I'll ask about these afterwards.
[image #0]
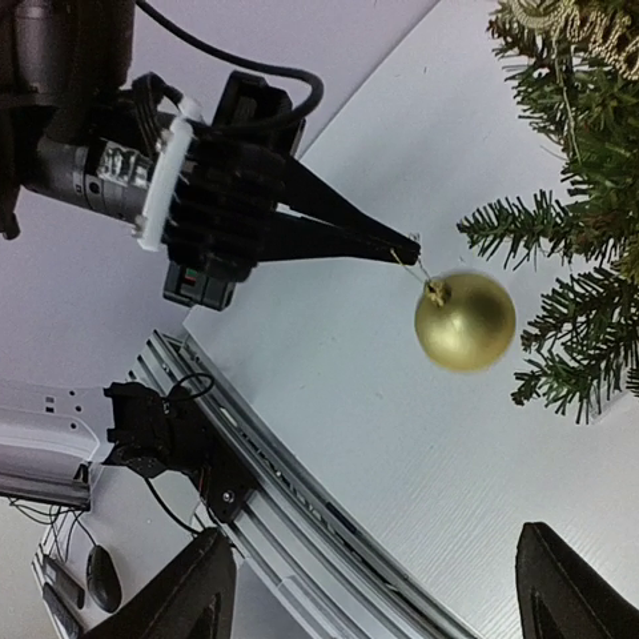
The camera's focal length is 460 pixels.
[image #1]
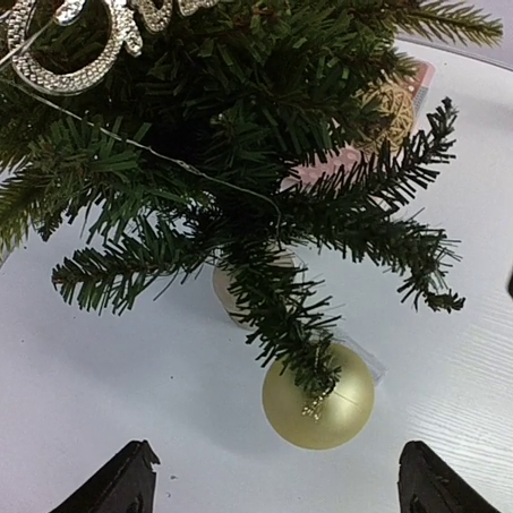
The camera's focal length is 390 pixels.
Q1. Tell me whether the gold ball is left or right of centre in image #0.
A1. Right

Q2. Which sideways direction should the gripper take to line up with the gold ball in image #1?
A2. Right

